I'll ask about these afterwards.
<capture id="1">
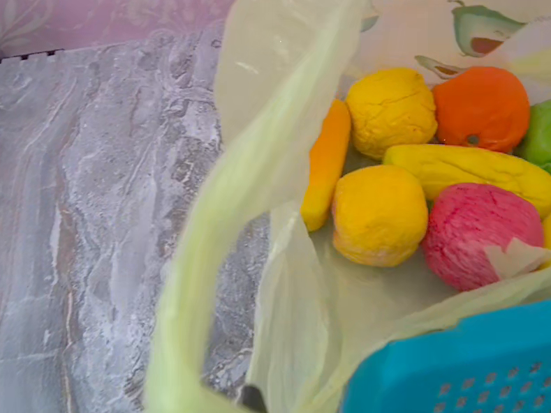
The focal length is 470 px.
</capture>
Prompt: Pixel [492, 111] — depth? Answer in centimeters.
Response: 33.6 centimeters

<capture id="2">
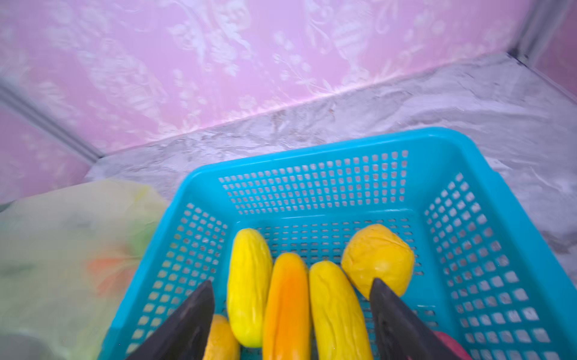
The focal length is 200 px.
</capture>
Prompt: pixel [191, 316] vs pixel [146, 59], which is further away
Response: pixel [146, 59]

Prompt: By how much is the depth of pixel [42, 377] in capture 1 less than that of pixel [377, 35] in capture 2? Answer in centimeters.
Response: 12.0 centimeters

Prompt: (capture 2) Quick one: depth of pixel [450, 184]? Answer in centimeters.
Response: 20.9 centimeters

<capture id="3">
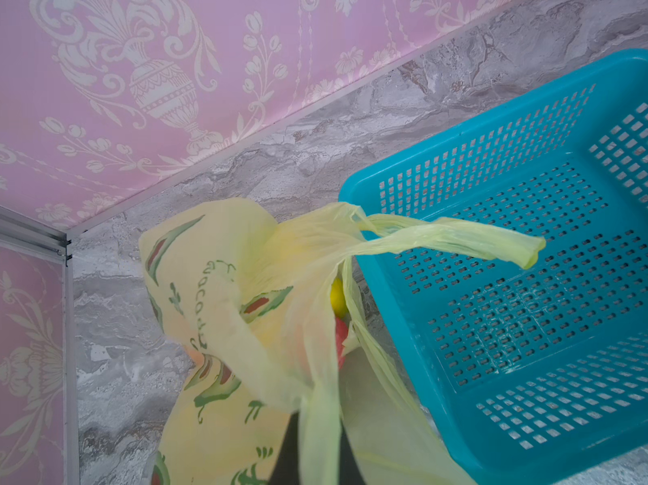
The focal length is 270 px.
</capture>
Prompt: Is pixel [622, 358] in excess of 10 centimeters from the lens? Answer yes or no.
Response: yes

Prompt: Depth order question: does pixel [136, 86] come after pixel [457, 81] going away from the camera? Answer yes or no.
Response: no

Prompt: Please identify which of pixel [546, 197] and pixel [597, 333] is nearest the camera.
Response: pixel [597, 333]

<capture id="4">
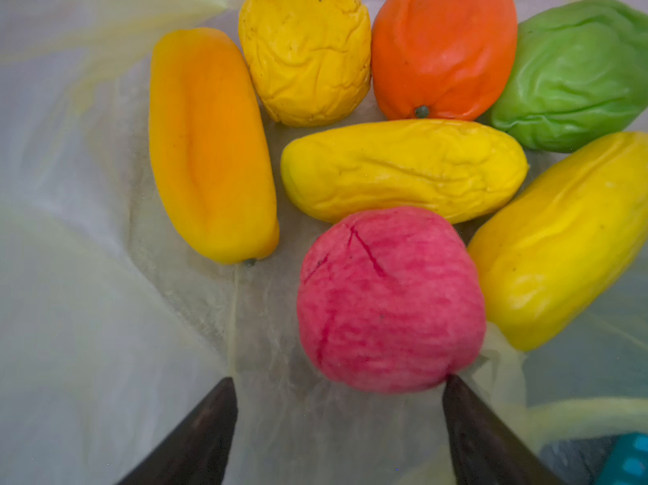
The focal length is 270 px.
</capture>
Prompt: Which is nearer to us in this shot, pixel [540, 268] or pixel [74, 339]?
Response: pixel [540, 268]

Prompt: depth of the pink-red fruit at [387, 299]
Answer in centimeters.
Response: 8.4 centimeters

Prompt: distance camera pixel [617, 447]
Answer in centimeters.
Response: 12.1 centimeters

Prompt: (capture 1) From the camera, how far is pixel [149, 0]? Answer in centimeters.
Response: 54.6 centimeters

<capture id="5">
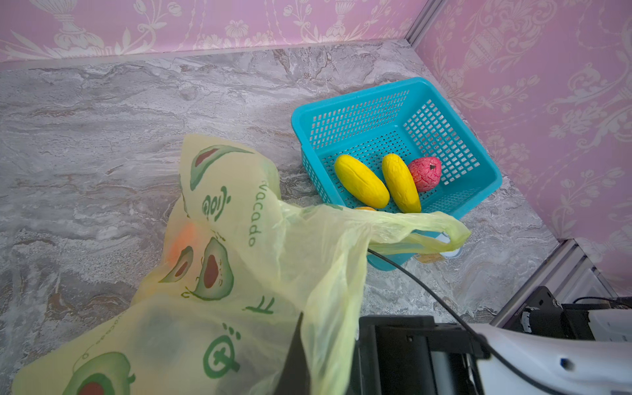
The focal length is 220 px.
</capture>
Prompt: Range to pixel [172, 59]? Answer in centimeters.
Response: 44.7 centimeters

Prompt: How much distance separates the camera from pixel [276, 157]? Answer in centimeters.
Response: 42.4 centimeters

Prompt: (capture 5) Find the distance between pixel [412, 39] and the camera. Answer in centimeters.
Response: 75.0 centimeters

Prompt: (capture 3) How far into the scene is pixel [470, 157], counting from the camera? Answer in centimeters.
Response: 30.6 centimeters

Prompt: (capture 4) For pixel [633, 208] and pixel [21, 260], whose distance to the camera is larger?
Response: pixel [21, 260]

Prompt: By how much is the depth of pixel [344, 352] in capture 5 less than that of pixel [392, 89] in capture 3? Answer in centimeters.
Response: 38.3 centimeters

